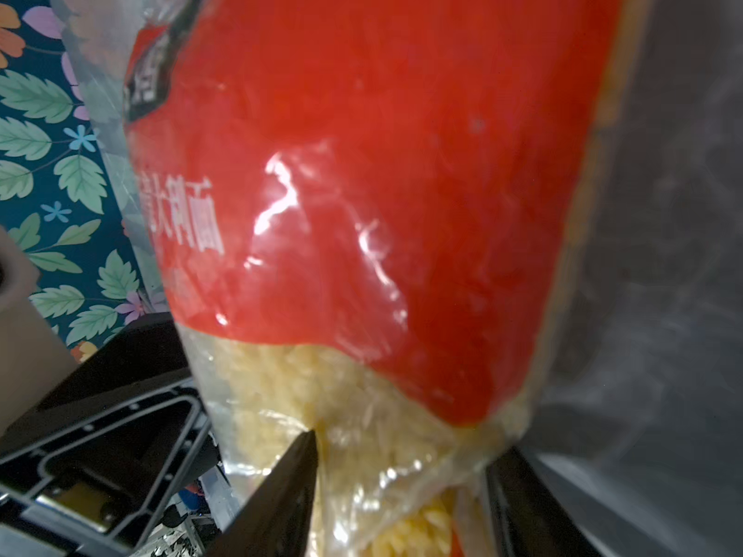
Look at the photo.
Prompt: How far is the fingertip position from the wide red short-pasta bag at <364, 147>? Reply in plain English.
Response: Straight-line range from the fingertips to the wide red short-pasta bag at <364, 147>: 8.2 cm.

